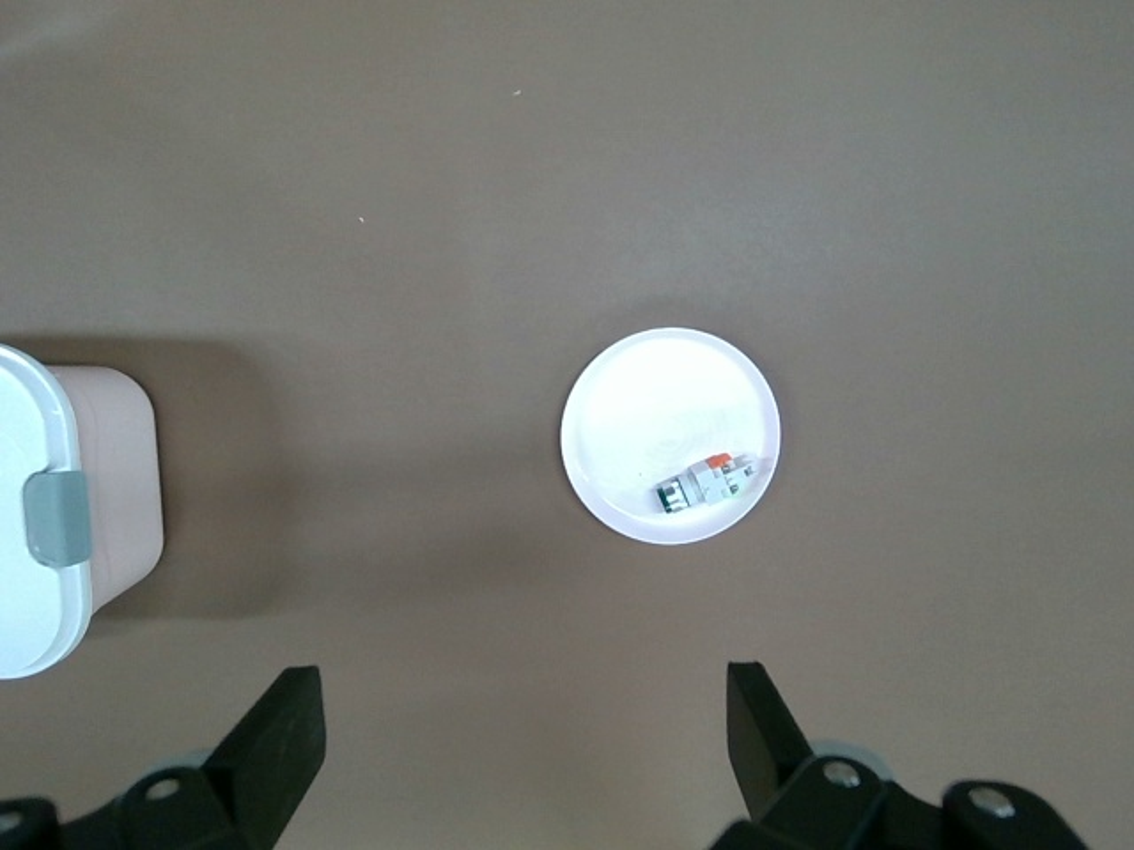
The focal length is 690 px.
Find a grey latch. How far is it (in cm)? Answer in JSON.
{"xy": [57, 509], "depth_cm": 45.8}
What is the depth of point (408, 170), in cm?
57.5
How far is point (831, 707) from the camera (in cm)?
62.2
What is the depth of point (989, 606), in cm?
60.6
